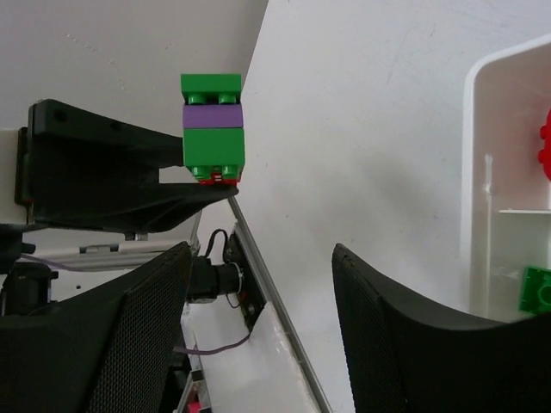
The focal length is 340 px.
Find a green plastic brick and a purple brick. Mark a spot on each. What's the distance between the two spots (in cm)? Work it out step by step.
Green plastic brick: pixel (201, 89), depth ≈ 17.4 cm
Purple brick: pixel (200, 116), depth ≈ 17.5 cm
Gap across the image ≈ 1.4 cm
Depth gap = 17.5 - 17.4 = 0.1 cm
Distance = √(gap across the image² + depth gap²) = √(1.4² + 0.1²) = 1.4 cm
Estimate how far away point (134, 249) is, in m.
0.945
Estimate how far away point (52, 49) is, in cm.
59.5
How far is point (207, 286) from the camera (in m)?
0.636
